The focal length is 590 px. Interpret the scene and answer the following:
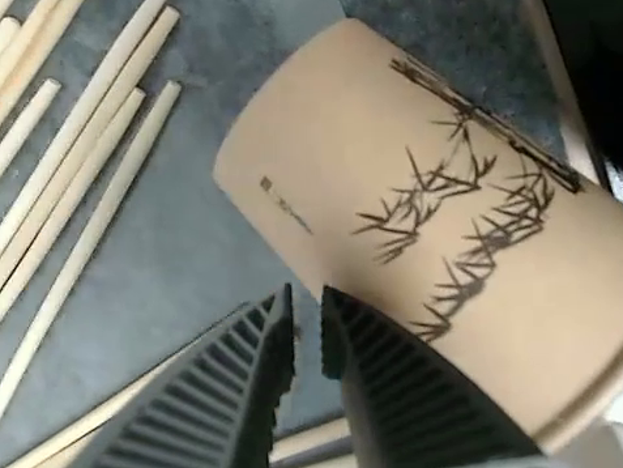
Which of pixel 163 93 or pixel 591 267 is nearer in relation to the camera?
pixel 591 267

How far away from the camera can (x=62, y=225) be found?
0.205 m

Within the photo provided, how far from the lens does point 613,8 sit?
0.145 metres

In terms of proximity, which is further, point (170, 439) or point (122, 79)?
point (122, 79)

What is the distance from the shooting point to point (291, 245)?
13.6cm

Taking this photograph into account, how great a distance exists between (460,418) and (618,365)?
0.036 metres

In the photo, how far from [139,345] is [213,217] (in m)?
0.057

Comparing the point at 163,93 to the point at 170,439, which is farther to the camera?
the point at 163,93

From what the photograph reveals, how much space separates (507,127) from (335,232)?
4.5 cm

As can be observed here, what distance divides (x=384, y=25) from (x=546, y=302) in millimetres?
93

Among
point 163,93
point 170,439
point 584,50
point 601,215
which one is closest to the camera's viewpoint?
point 170,439

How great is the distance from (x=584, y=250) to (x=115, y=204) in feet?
0.483

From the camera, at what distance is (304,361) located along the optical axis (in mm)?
198

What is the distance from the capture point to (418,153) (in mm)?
119

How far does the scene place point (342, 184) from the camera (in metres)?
0.122

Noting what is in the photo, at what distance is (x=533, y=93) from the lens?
0.158m

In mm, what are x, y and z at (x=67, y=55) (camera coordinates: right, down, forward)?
(-77, -57, 189)

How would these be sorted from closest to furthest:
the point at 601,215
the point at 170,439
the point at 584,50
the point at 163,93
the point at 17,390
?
the point at 170,439
the point at 601,215
the point at 584,50
the point at 163,93
the point at 17,390

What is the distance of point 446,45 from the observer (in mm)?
161

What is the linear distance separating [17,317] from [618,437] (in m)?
0.203

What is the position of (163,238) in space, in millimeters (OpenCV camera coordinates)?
(-49, 1, 199)

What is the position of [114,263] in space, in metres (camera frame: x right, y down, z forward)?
(-0.067, 0.010, 0.206)

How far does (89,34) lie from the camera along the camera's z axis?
0.185 metres
